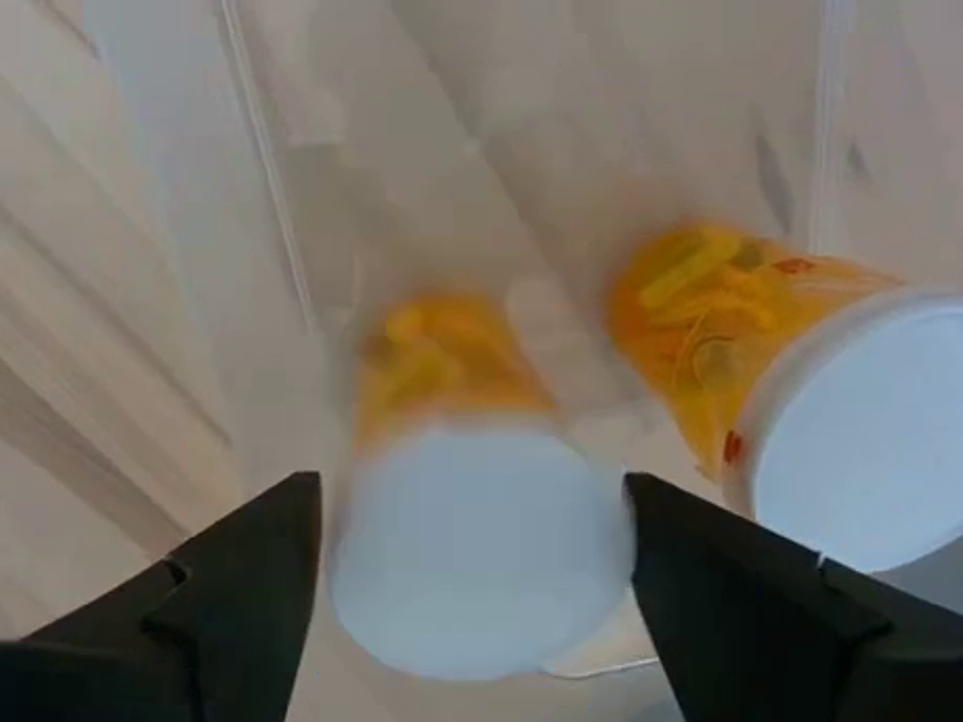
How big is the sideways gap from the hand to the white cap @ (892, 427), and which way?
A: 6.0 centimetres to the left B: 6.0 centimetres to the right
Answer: B
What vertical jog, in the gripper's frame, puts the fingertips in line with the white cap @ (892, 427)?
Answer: 1.4 centimetres up.
